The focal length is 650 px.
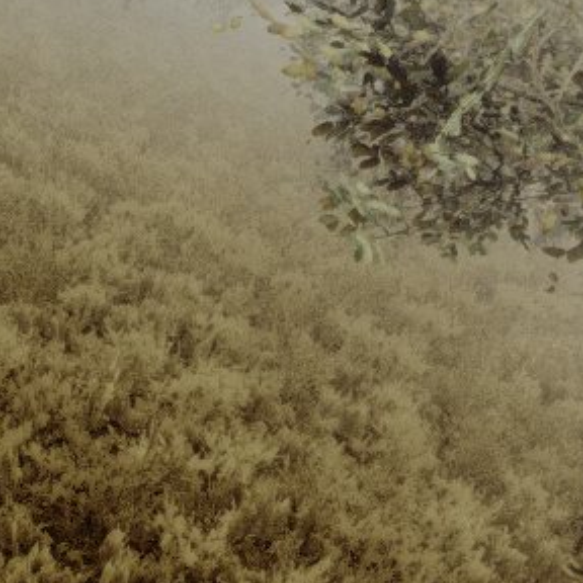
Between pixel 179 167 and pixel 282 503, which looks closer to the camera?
pixel 282 503

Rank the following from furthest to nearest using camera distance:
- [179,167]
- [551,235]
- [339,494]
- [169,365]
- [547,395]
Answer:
[551,235]
[179,167]
[547,395]
[169,365]
[339,494]

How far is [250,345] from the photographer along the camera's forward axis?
588 cm

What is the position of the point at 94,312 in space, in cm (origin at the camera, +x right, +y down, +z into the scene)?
(-189, 21, 598)

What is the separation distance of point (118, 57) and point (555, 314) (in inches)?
439

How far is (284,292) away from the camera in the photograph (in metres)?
6.87

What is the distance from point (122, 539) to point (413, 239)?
23.3 ft

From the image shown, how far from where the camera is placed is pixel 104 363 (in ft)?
14.5

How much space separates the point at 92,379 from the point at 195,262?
3.09 meters

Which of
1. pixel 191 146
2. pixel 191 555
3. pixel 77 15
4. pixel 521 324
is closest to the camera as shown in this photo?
pixel 191 555

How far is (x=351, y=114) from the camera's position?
5.28 m

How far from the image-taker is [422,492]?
14.6 ft

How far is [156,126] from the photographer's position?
11.0m

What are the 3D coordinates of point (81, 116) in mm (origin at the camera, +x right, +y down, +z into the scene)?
(-3192, -2557, 9875)

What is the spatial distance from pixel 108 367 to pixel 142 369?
0.28 metres

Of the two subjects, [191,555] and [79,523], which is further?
[79,523]

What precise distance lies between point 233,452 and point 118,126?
27.3 feet

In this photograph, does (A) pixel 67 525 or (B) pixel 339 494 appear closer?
(A) pixel 67 525

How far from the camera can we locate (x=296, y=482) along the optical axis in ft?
14.4

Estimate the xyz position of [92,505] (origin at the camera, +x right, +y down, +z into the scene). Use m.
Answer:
(-1.13, 1.20, 3.39)

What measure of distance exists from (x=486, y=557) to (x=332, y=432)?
5.16 ft

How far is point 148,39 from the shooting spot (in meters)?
20.4

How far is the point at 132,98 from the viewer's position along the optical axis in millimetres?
12653
